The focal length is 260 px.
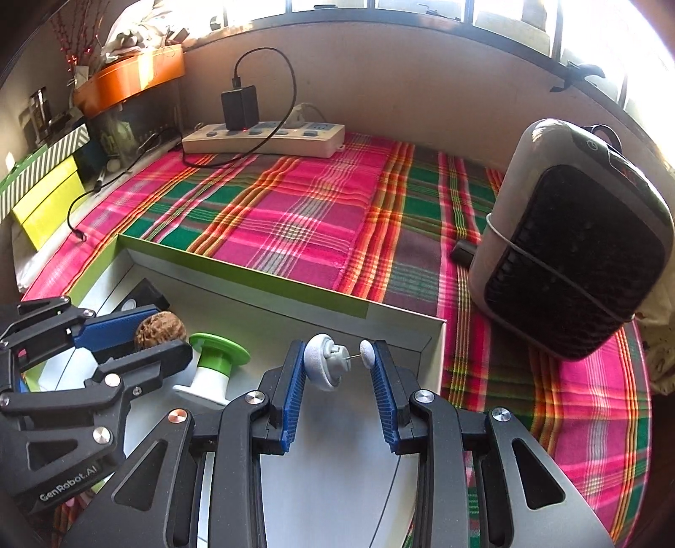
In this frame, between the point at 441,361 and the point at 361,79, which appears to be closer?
the point at 441,361

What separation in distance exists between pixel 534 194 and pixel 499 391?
0.359ft

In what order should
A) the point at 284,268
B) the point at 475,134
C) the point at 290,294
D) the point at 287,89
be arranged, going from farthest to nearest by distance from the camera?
the point at 287,89 > the point at 475,134 > the point at 284,268 > the point at 290,294

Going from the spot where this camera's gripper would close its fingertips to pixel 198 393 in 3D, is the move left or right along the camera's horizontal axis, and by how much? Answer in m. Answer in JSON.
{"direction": "left", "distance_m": 0.058}

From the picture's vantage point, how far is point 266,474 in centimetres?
9.4

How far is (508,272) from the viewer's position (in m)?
0.12

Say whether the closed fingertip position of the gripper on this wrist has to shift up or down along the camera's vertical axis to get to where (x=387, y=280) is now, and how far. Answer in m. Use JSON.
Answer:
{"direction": "up", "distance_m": 0.037}

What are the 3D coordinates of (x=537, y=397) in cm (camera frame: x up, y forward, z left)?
(-7.2, 11.3, -12.5)

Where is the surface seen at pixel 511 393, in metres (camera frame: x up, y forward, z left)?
(-0.066, 0.118, -0.104)

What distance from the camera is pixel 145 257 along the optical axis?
15.9cm

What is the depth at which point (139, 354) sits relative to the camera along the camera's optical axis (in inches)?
3.45

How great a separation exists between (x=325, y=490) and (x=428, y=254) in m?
0.17

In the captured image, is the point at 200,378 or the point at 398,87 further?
the point at 398,87

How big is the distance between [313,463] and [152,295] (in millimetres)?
132

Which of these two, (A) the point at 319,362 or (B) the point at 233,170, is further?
(B) the point at 233,170

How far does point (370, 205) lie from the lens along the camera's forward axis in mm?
227

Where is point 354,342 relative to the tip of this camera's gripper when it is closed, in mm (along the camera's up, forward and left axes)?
(3, 10, -9)

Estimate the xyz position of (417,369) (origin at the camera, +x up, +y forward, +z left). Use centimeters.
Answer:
(-4.6, 12.7, -4.3)

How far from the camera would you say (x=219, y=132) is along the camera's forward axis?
31.8 centimetres

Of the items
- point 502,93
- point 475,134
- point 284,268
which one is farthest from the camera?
point 475,134

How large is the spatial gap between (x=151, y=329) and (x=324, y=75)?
1.317 ft

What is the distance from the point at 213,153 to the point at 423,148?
0.31 metres

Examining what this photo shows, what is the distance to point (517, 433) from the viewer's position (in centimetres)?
5.3

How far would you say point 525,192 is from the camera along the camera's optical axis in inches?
3.64

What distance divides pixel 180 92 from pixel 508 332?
2.105ft

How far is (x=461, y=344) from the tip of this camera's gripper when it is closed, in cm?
7.6

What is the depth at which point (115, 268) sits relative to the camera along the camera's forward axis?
0.506 ft
